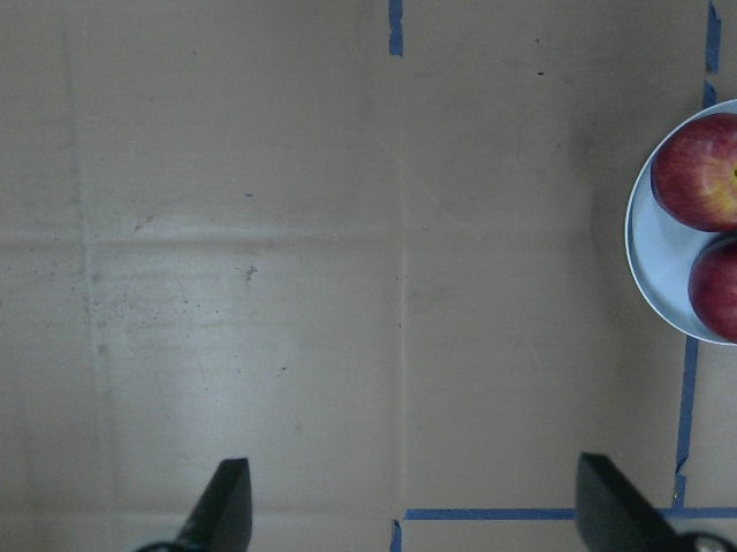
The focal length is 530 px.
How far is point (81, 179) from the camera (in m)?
0.414
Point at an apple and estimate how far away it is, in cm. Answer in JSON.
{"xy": [694, 166], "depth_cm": 34.1}
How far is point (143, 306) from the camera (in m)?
0.429
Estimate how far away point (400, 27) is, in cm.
39.4
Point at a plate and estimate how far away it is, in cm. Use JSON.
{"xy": [663, 247], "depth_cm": 40.7}
